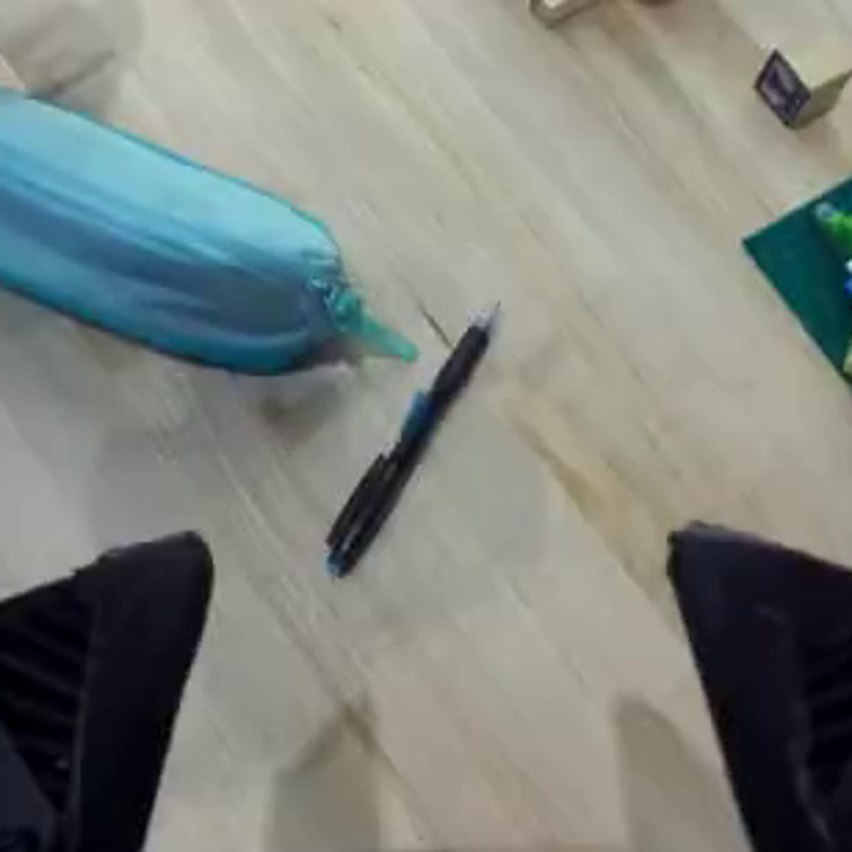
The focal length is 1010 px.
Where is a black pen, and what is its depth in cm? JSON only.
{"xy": [410, 446], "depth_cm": 45.0}
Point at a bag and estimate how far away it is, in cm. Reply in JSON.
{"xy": [78, 217], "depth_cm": 38.6}
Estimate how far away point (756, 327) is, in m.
0.478
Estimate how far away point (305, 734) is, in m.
0.422
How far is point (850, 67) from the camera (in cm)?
48.5
